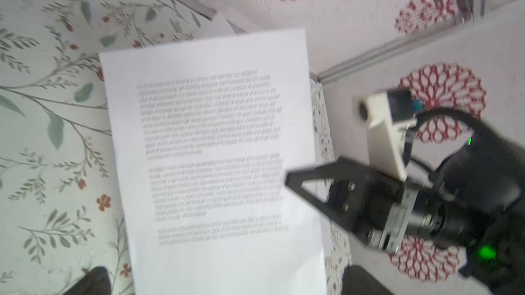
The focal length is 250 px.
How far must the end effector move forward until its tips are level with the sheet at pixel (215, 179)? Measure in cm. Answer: 15.8
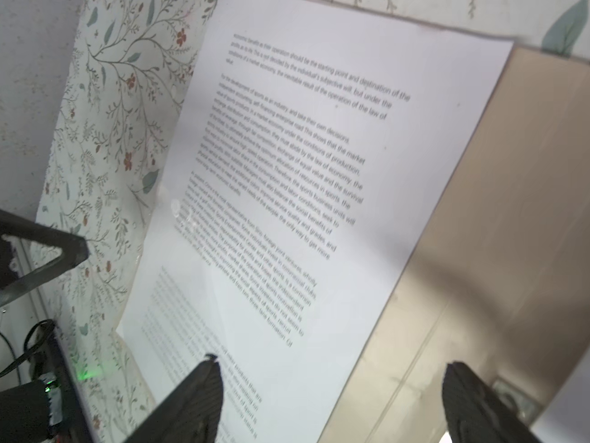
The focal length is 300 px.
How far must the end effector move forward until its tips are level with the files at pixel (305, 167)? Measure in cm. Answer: 10.3
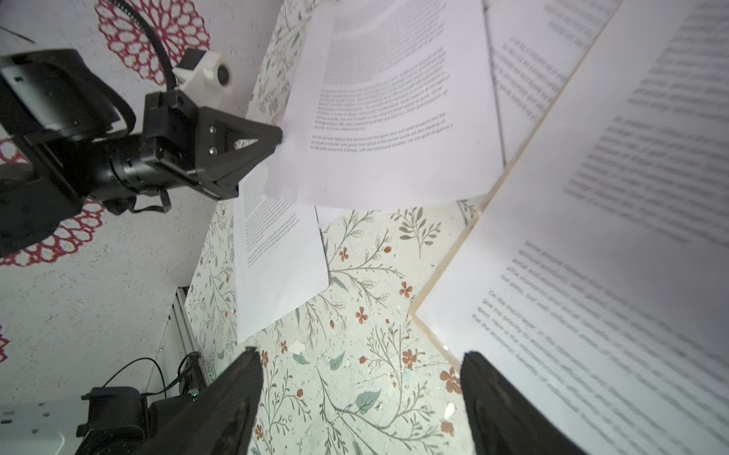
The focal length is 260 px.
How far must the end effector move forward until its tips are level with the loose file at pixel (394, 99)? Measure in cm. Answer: 23.2
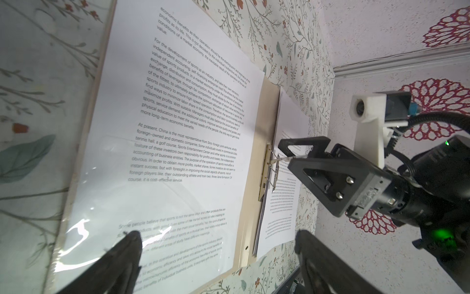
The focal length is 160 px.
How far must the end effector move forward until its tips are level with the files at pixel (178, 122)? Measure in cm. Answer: 10.1
